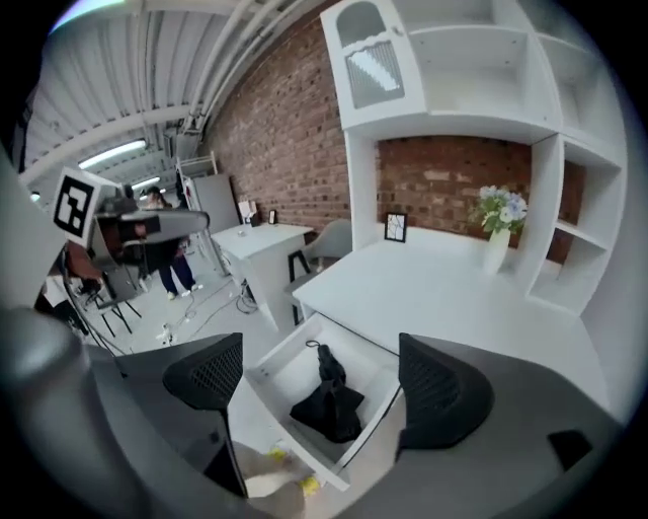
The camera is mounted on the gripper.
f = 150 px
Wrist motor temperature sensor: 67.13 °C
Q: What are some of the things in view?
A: Desk, drawer, shelves, flowers in a vase, picture frame, chairs, brick wall
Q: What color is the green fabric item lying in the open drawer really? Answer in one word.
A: Black
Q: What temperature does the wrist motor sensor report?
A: 67.13 °C
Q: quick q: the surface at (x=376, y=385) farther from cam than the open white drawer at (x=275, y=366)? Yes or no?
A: No.
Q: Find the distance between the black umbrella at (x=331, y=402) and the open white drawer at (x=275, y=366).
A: Close to 0.21 m.
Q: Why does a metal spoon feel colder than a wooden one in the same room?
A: Metal conducts heat away from your hand faster than wood does.
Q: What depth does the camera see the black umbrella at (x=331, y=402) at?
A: Somewhere near 0.26 m.
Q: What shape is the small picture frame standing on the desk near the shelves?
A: The small picture frame is rectangular.
